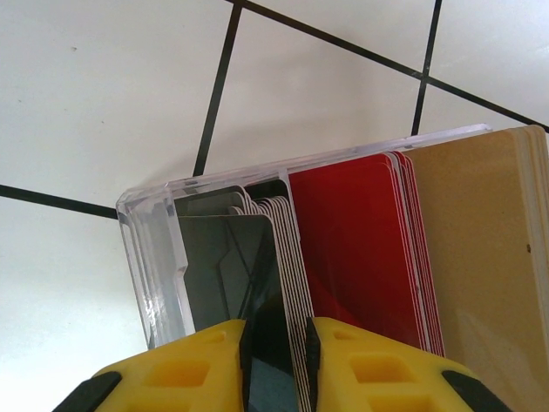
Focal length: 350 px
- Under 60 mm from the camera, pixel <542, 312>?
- No
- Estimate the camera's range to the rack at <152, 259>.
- 131 mm
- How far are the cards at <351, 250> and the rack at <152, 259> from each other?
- 76 mm
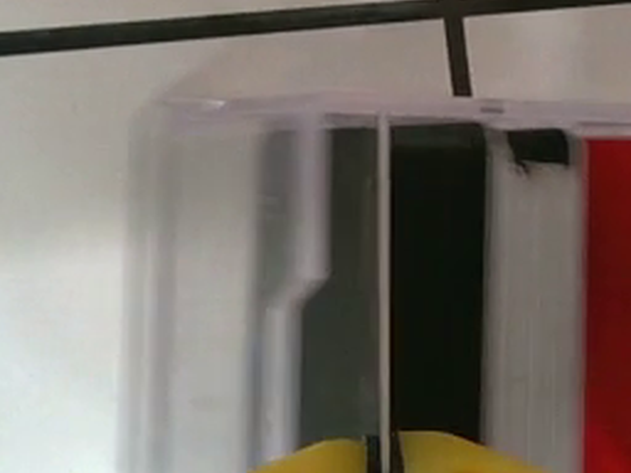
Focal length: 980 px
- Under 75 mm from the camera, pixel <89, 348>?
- No
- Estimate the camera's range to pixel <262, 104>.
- 168 mm
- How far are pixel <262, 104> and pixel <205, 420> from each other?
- 54 mm
